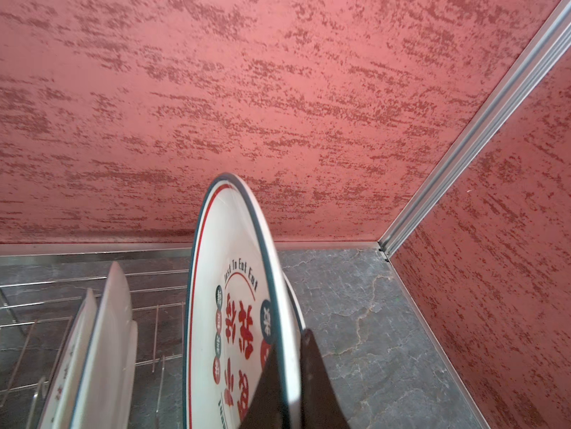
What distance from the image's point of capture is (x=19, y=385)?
24.8 centimetres

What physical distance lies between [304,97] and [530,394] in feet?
1.74

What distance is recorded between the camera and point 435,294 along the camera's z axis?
1.671 ft

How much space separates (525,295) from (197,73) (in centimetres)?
55.0

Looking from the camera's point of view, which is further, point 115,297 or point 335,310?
point 335,310

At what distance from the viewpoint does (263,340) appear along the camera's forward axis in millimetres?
119

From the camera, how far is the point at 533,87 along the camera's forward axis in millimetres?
362

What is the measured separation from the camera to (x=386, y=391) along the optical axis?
354mm

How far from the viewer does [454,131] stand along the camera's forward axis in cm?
42.8

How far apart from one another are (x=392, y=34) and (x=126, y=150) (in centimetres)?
35.4

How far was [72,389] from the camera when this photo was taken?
131 mm

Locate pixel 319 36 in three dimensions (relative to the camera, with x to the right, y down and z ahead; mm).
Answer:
(39, -188, 267)

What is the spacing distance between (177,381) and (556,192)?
56.2cm

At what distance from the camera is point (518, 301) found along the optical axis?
378mm

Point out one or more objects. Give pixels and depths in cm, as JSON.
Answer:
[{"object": "red-character plate", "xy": [233, 297], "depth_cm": 16.4}]

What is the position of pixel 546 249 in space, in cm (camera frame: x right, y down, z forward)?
(38.5, 4.8, 34.8)

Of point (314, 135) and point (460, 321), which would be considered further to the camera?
point (460, 321)
